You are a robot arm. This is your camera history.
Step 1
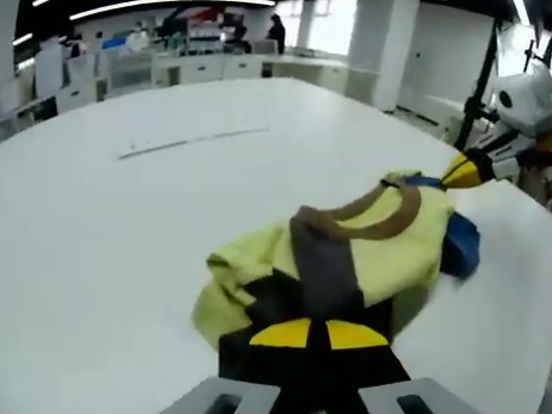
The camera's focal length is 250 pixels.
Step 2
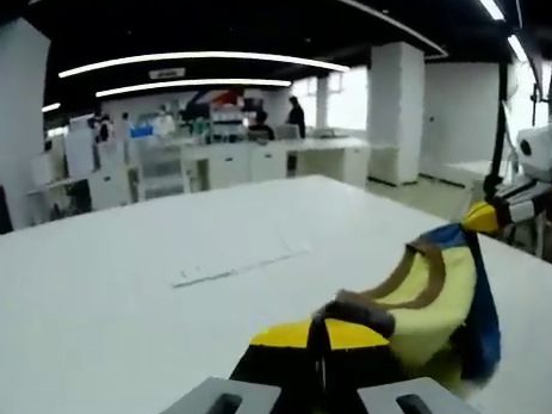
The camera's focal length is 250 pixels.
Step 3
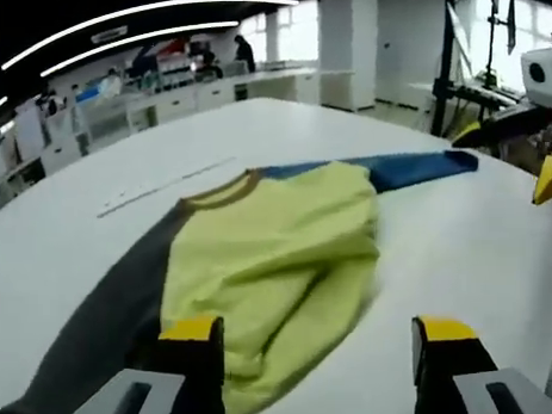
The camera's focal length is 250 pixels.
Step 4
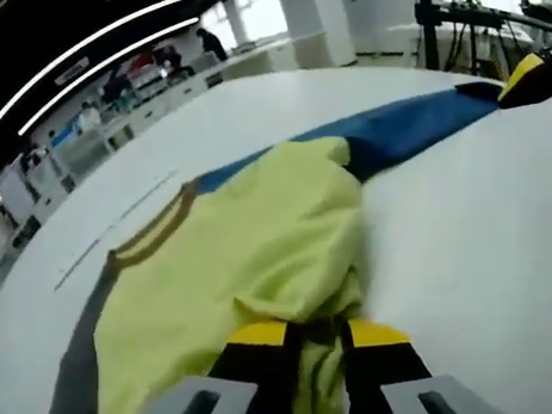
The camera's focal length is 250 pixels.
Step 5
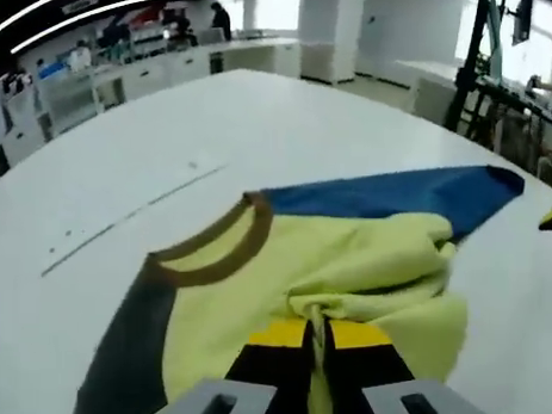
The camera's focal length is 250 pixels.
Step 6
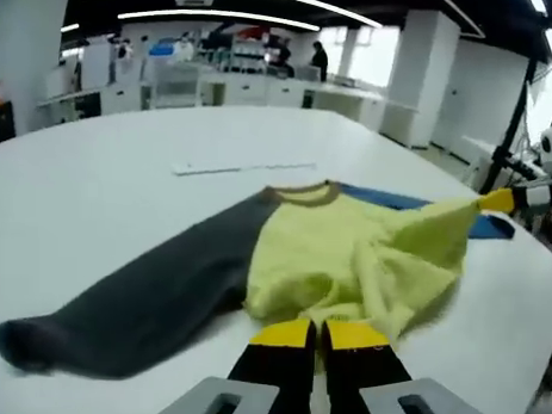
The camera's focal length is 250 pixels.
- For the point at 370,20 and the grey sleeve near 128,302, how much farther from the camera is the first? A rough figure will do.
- 3850mm
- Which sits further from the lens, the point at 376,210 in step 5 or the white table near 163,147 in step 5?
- the white table near 163,147 in step 5
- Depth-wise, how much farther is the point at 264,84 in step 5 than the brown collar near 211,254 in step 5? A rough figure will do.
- 465mm
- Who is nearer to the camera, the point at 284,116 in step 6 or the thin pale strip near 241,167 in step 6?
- the thin pale strip near 241,167 in step 6
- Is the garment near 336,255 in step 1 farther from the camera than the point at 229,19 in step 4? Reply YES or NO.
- NO
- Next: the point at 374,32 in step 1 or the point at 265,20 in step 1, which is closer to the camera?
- the point at 374,32 in step 1
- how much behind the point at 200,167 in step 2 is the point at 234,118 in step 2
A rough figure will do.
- 3285mm
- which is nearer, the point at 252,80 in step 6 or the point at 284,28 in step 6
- the point at 252,80 in step 6
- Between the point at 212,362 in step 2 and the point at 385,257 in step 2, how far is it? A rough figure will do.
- 393mm
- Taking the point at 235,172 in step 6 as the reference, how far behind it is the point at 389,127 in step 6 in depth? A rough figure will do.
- 3358mm
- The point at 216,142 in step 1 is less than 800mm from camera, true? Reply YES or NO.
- YES
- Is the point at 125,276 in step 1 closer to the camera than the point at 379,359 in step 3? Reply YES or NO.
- NO
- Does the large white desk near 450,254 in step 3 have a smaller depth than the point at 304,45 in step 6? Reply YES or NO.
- YES
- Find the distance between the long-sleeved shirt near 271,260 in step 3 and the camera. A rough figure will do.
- 207mm
